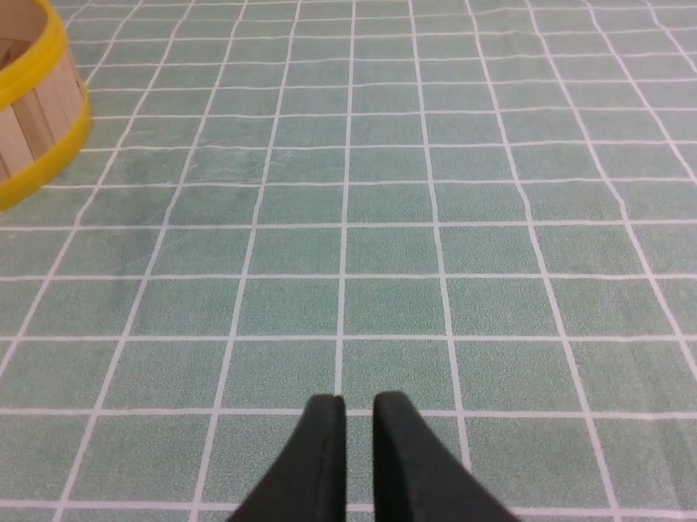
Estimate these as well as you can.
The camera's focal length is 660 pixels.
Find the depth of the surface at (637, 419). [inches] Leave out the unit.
10.1
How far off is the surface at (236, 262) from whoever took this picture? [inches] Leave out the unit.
13.1
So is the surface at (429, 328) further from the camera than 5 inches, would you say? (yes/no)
yes
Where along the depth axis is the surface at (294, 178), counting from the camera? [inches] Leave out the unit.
15.3
